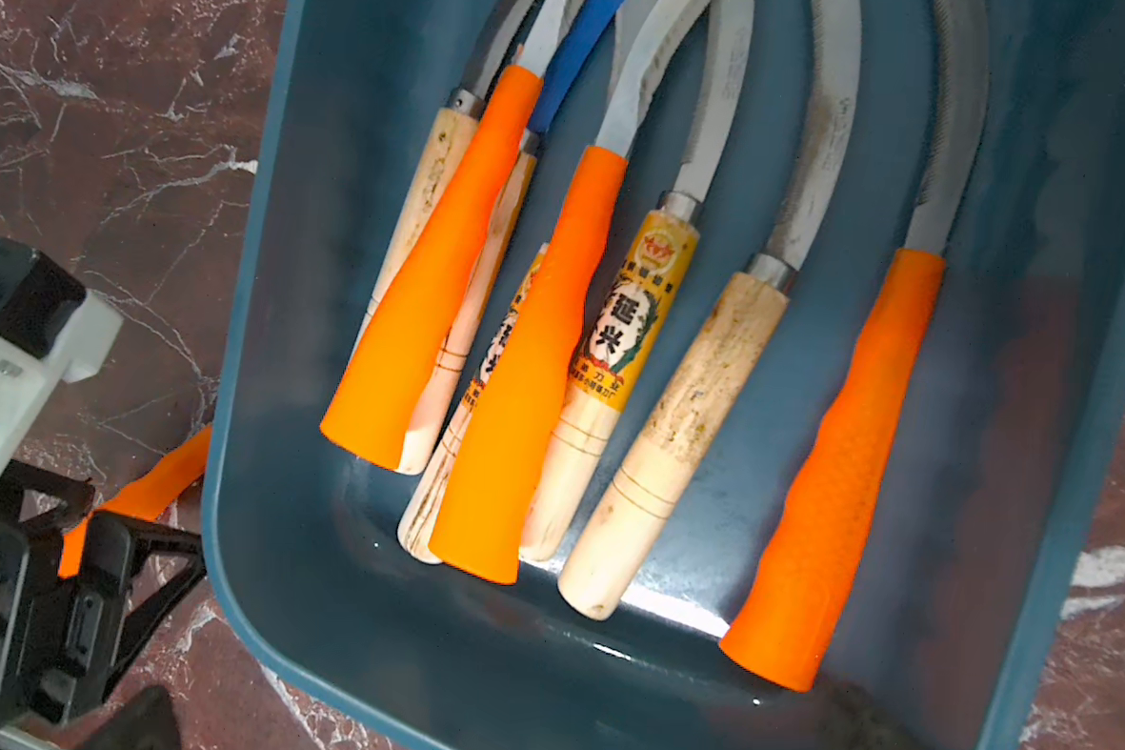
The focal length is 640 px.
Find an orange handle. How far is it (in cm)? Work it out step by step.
Location: (779, 636)
Opposite edges: (761, 676), (936, 255)
Span in the image = sqrt((936 - 761)^2 + (676 - 255)^2) = 456 px
Real span: about 14.5 cm
Depth = focal length * real span / span in the image = 640 * 14.5 / 456 = 20.4 cm
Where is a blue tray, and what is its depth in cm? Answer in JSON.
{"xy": [608, 723], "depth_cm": 22.6}
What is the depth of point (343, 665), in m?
0.228
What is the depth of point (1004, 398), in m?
0.188
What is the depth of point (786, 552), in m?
0.223
